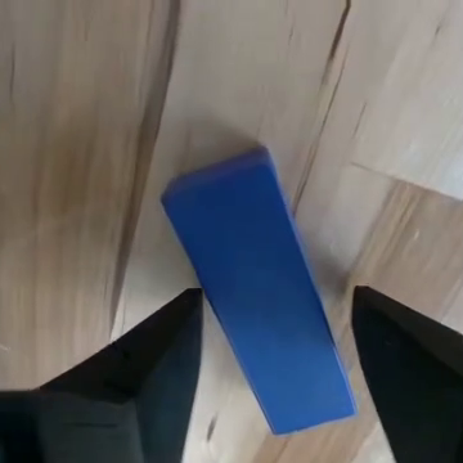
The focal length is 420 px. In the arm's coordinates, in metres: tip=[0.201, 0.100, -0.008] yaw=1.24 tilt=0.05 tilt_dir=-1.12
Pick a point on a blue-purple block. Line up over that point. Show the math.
Blue-purple block: pixel (261, 290)
Going straight down, the gripper lands at: (284, 303)
Gap right in the picture ≈ -0.006 m
Gap up in the picture ≈ 0.008 m
Picture right, in the arm's axes = (cos(yaw), sin(yaw)) = (cos(1.24), sin(1.24)) = (0.325, 0.946)
Picture up, in the arm's axes = (-sin(yaw), cos(yaw)) = (-0.946, 0.325)
Move = gap right · picture right + gap up · picture up = -0.006 · (0.325, 0.946) + 0.008 · (-0.946, 0.325) = (-0.010, -0.003) m
Goal = tip + move = (0.201, 0.100) + (-0.010, -0.003) = (0.191, 0.097) m
Length of the move = √((-0.010)² + (-0.003)²) = 0.010 m
Lined up already (within 0.02 m)? 0.010 < 0.02, so yes
